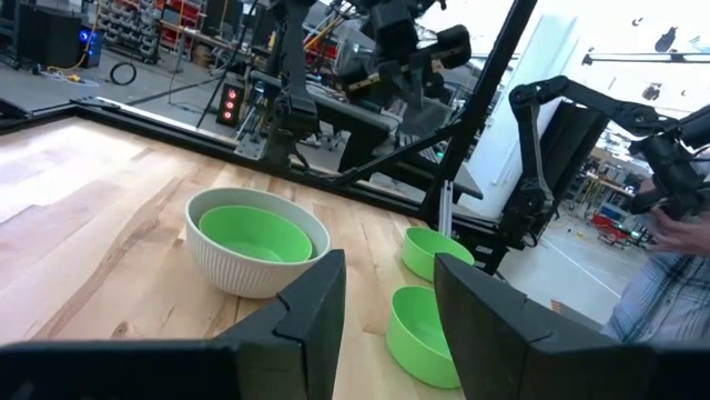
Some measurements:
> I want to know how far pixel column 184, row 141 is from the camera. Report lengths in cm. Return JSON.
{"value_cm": 69.1}
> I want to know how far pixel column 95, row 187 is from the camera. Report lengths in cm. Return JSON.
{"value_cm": 45.8}
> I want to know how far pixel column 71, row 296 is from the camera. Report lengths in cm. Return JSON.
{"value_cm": 29.8}
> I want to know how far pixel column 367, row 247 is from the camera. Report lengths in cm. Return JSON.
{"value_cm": 60.4}
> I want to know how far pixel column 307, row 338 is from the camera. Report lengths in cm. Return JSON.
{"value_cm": 6.0}
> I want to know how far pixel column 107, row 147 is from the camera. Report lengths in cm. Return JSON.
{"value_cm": 57.0}
